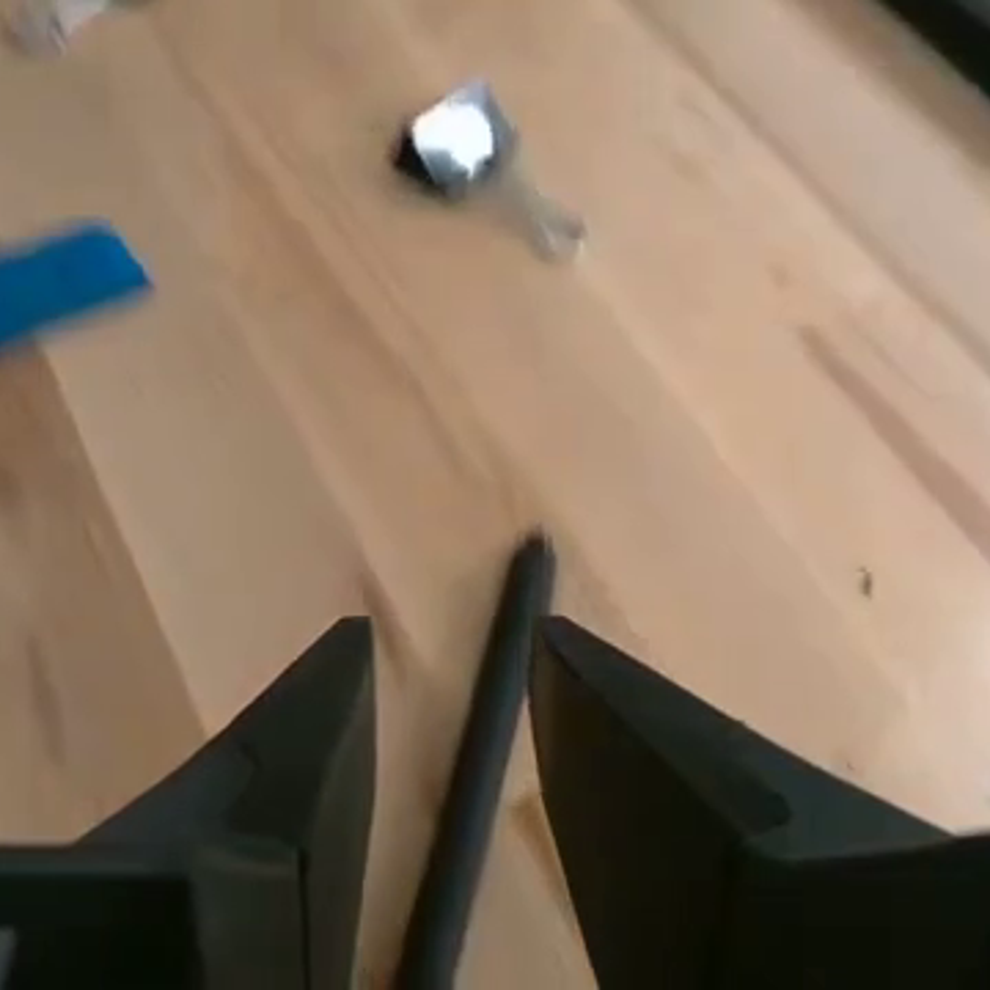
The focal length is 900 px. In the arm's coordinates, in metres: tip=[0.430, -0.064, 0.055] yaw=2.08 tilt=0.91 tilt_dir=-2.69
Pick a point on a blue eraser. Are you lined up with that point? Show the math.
Blue eraser: at (34, 290)
Spot straight below the gripper: (411, 781)
Gap right in the image ≈ -0.086 m
Gap up in the image ≈ 0.104 m
Image right, in the arm's axes = (cos(yaw), sin(yaw)) = (cos(2.08), sin(2.08)) = (-0.487, 0.873)
Image up, in the arm's axes = (-sin(yaw), cos(yaw)) = (-0.873, -0.487)
Move = gap right × image right + gap up × image up = -0.086 × (-0.487, 0.873) + 0.104 × (-0.873, -0.487) = (-0.049, -0.126) m
New position = tip + move = (0.430, -0.064) + (-0.049, -0.126) = (0.381, -0.190) m
Distance to move = √((-0.049)² + (-0.126)²) = 0.135 m
Lined up (within 0.02 m)? 0.135 ≥ 0.02, so no
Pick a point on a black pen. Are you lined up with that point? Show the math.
Black pen: at (479, 730)
Spot straight below the gripper: (411, 781)
Gap right in the image ≈ 0.013 m
Gap up in the image ≈ 0.010 m
Image right, in the arm's axes = (cos(yaw), sin(yaw)) = (cos(2.08), sin(2.08)) = (-0.487, 0.873)
Image up, in the arm's axes = (-sin(yaw), cos(yaw)) = (-0.873, -0.487)
Move = gap right × image right + gap up × image up = 0.013 × (-0.487, 0.873) + 0.010 × (-0.873, -0.487) = (-0.015, 0.006) m
New position = tip + move = (0.430, -0.064) + (-0.015, 0.006) = (0.415, -0.058) m
Distance to move = √((-0.015)² + 0.006²) = 0.016 m
Lined up (within 0.02 m)? 0.016 < 0.02, so yes
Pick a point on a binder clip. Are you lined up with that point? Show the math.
Binder clip: at (452, 144)
Spot straight below the gripper: (411, 781)
Gap right in the image ≈ 0.013 m
Gap up in the image ≈ 0.168 m
Image right, in the arm's axes = (cos(yaw), sin(yaw)) = (cos(2.08), sin(2.08)) = (-0.487, 0.873)
Image up, in the arm's axes = (-sin(yaw), cos(yaw)) = (-0.873, -0.487)
Move = gap right × image right + gap up × image up = 0.013 × (-0.487, 0.873) + 0.168 × (-0.873, -0.487) = (-0.153, -0.070) m
New position = tip + move = (0.430, -0.064) + (-0.153, -0.070) = (0.277, -0.134) m
Distance to move = √((-0.153)² + (-0.070)²) = 0.168 m
Lined up (within 0.02 m)? 0.168 ≥ 0.02, so no
